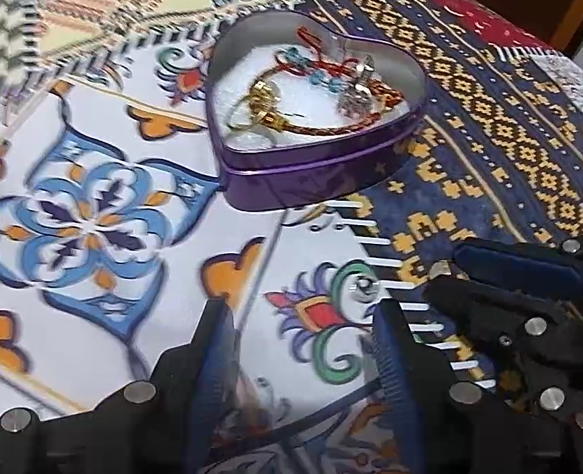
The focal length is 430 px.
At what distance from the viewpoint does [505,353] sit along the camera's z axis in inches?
5.31

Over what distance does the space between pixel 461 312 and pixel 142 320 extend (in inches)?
4.37

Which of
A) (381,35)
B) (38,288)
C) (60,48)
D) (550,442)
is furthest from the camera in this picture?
(381,35)

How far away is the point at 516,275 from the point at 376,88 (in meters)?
0.100

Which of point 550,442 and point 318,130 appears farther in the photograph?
point 318,130

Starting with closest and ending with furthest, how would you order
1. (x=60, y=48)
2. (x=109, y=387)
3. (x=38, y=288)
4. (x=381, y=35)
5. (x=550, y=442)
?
(x=550, y=442), (x=109, y=387), (x=38, y=288), (x=60, y=48), (x=381, y=35)

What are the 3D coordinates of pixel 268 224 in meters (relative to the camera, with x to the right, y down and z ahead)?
(-0.009, -0.005, 0.172)

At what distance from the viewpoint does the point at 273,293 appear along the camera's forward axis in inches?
6.14

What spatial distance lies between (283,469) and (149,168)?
133mm

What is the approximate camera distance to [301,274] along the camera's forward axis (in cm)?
16.0

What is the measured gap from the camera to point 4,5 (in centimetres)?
21.6

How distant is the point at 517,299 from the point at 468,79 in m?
0.146

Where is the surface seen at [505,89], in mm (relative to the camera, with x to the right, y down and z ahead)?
(127, -85, 220)

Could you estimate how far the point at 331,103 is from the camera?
0.175 metres

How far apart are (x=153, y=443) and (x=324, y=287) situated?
99 millimetres

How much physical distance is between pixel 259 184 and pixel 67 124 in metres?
0.107

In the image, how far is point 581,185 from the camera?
0.611 feet

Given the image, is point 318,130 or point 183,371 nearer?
point 183,371

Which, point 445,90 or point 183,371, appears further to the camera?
point 445,90

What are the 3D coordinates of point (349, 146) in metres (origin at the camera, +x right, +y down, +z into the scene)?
(0.021, -0.033, 0.156)

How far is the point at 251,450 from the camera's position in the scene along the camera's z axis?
0.113 meters

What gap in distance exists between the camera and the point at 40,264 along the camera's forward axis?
14.0 centimetres

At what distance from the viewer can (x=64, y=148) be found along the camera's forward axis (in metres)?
0.179
